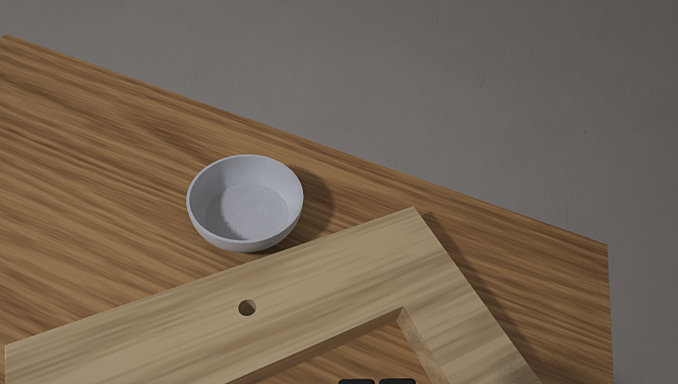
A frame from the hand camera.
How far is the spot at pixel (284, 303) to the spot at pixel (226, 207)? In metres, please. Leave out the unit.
0.07

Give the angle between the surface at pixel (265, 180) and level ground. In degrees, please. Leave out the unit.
55

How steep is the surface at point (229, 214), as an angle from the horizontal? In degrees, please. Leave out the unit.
0

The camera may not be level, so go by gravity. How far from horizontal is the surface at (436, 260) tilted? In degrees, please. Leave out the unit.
0

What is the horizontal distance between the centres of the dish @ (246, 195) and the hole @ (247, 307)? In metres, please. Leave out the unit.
0.06

